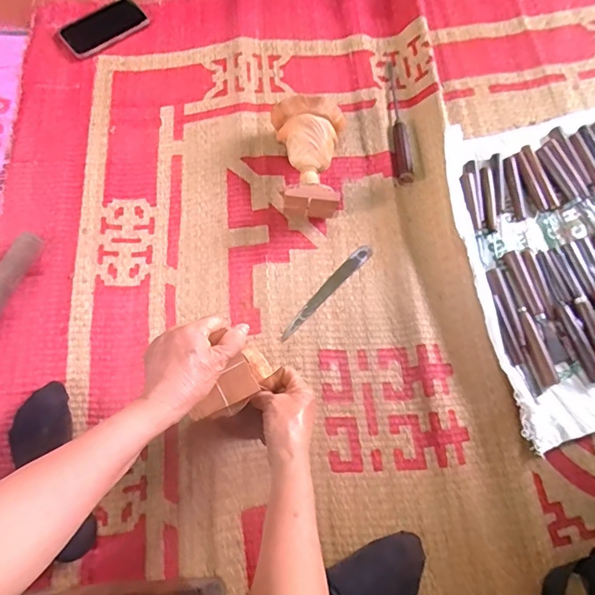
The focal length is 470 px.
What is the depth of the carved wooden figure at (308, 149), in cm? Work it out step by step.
Edge pixels: (307, 95), (300, 217)
Physical span across the line of sight ≈ 19.1 cm
Span in the image = √((307 - 300)² + (217 - 95)²) = 122 px
Depth = focal length × physical span / span in the image = 470 × 19.1 / 122 = 73.6 cm
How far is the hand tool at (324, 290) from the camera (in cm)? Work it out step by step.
Edge pixels: (370, 248), (281, 336)
Physical span across the line of sight ≈ 19.1 cm
Span in the image = √((370 - 281)² + (336 - 248)²) = 125 px
Depth = focal length × physical span / span in the image = 470 × 19.1 / 125 = 71.8 cm
